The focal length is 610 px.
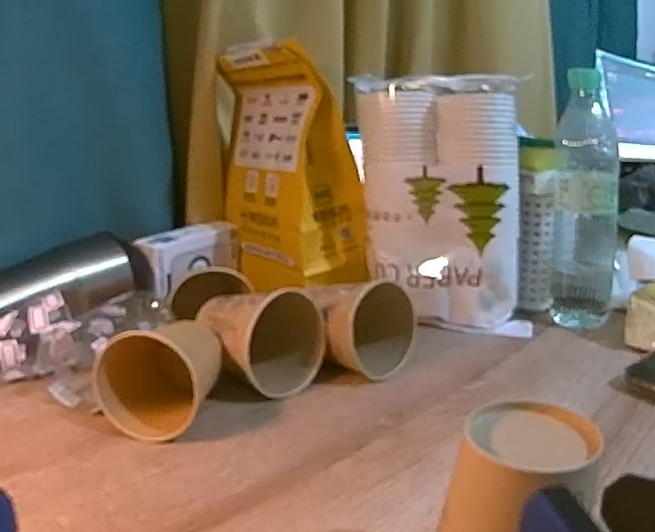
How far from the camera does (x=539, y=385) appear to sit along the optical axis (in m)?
0.431

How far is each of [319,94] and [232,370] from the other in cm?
26.9

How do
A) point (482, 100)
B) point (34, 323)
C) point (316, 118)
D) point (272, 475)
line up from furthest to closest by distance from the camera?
point (316, 118)
point (482, 100)
point (34, 323)
point (272, 475)

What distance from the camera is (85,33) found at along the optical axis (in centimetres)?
50.8

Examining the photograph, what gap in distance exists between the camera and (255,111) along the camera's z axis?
61.6cm

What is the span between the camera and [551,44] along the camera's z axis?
3.343ft

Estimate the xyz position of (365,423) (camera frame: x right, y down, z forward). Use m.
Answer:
(0.025, 0.100, 0.383)

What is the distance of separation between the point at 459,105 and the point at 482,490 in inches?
15.18

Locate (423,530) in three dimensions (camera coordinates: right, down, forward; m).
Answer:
(0.049, 0.126, 0.274)

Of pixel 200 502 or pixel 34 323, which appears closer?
pixel 200 502

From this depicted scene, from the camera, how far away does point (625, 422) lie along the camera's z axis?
1.217 ft

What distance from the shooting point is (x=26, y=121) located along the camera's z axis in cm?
48.4

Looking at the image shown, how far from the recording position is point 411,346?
469 millimetres

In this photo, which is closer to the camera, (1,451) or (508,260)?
(1,451)

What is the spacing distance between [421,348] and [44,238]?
355 millimetres

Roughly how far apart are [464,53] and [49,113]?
654 millimetres

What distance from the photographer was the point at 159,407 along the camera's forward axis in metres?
0.378

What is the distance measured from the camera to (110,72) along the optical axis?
540 millimetres

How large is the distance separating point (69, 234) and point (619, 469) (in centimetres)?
49.9

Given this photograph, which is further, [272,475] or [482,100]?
[482,100]

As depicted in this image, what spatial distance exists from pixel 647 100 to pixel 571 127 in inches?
54.12

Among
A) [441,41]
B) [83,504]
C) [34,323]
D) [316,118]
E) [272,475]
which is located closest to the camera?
[83,504]

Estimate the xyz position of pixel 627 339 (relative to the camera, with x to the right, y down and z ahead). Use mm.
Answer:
(266, 58, 489)
